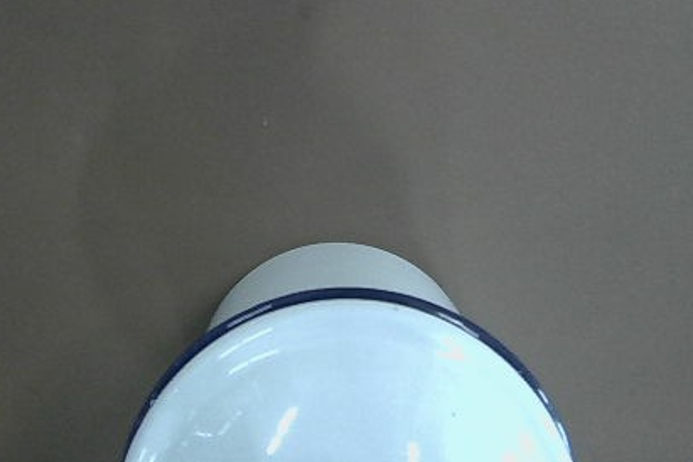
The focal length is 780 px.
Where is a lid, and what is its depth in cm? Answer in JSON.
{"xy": [353, 440], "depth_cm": 16.6}
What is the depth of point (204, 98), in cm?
27.6
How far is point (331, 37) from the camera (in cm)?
27.5
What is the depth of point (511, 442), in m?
0.175
